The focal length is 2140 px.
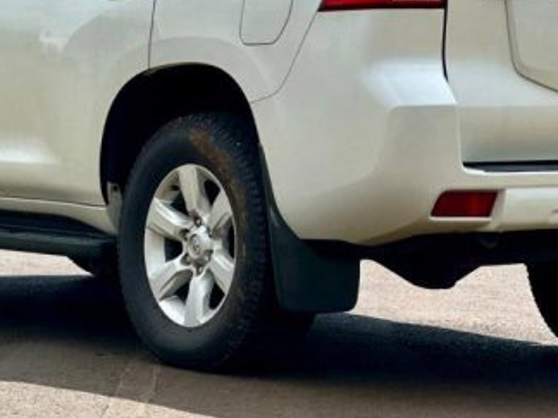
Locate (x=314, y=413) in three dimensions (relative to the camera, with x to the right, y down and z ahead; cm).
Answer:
(12, 67, 708)

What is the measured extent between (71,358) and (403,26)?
2175 millimetres

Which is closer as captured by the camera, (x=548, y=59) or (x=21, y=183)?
(x=548, y=59)

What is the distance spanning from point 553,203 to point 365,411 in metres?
0.94

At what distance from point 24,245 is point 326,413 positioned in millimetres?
1855

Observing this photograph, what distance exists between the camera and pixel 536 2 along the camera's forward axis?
699cm

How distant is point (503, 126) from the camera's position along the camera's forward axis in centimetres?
694

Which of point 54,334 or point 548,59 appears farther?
point 54,334

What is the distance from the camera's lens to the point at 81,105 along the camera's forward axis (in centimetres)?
804

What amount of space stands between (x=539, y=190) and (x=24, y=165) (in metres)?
2.33

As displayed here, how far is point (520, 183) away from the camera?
6924 millimetres

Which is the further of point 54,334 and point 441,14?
point 54,334

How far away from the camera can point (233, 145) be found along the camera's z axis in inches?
291

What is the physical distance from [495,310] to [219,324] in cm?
336

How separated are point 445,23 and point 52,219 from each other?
227cm

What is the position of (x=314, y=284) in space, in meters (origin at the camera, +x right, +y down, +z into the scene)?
(0.12, 0.25, 7.15)

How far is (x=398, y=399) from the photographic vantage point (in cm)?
747

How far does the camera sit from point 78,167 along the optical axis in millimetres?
8133

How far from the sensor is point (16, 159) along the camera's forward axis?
841 cm

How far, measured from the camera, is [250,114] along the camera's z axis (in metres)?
7.46

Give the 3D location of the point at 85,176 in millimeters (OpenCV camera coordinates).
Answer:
(-734, -124, 8111)
